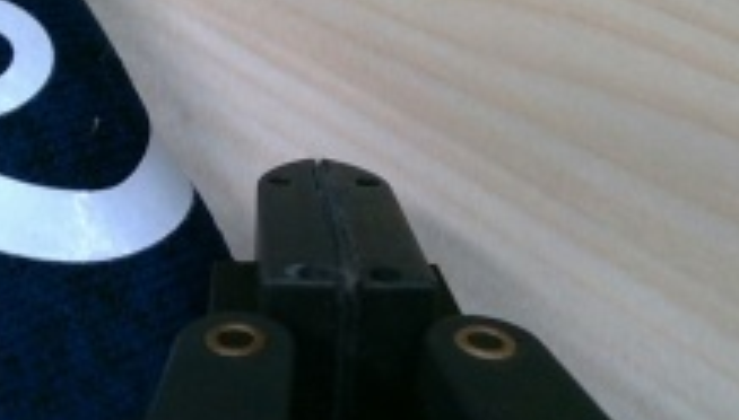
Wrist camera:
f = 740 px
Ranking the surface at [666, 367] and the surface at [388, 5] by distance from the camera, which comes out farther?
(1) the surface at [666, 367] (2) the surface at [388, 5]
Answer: (2)
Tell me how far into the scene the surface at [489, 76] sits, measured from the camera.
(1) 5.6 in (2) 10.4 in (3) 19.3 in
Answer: (1)
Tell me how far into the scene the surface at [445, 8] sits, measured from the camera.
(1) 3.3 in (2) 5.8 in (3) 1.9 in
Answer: (2)
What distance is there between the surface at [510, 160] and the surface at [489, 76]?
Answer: 0.7 in.
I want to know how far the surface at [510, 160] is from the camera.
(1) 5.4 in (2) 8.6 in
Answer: (1)
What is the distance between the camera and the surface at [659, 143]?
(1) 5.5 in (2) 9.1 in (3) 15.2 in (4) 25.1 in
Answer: (1)
